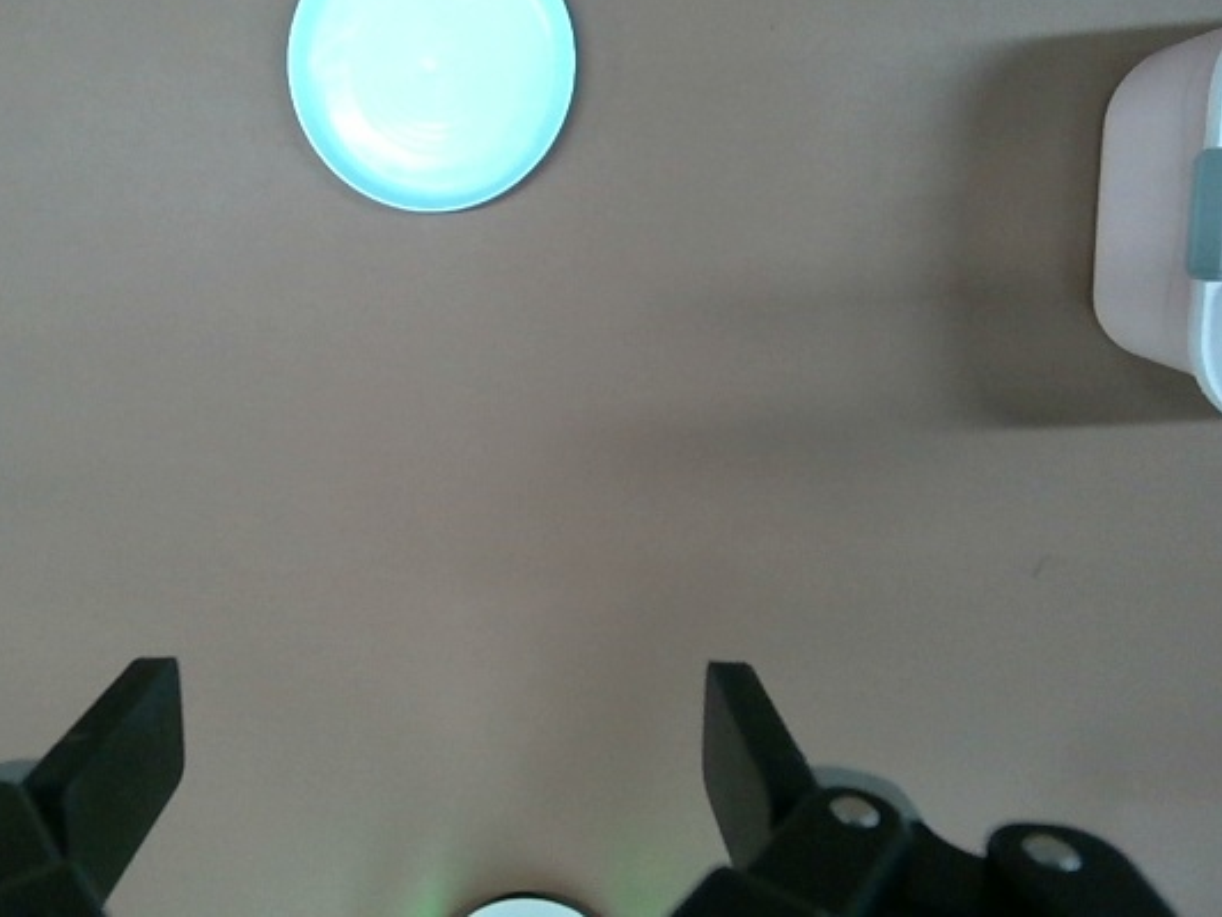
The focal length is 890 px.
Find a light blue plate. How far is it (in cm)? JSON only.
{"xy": [432, 51], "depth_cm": 57.7}
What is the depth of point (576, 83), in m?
0.582
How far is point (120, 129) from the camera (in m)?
0.602
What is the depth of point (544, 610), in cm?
65.4
